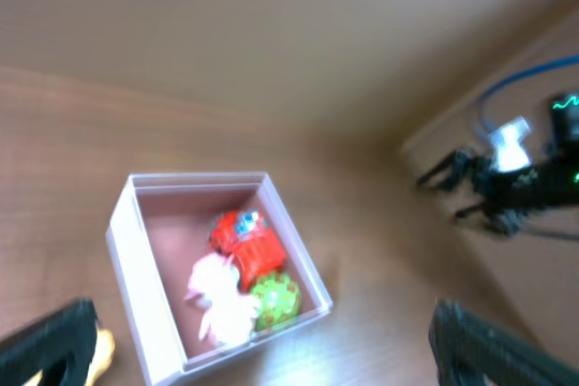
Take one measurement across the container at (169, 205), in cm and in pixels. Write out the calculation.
Real size ≈ 21.3 cm
Edge pixels: (121, 293), (292, 224)
Size in pixels = √((292 - 121)² + (293 - 224)²) = 184 px
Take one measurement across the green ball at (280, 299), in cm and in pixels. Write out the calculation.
Real size ≈ 4.5 cm
Edge pixels: (262, 302), (300, 297)
Size in pixels = √((300 - 262)² + (302 - 297)²) = 38 px
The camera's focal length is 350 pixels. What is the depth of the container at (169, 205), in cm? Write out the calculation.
Depth = focal length × real size / size in pixels = 350 × 21.3 / 184 = 40.5 cm
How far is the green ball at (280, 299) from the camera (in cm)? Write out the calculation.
Depth = focal length × real size / size in pixels = 350 × 4.5 / 38 = 41.4 cm
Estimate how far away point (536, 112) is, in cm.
83.0
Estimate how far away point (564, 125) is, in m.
0.378
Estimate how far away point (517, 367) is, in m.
0.063
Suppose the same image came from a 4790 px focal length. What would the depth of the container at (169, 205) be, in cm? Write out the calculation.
Depth = focal length × real size / size in pixels = 4790 × 21.3 / 184 = 554.5 cm
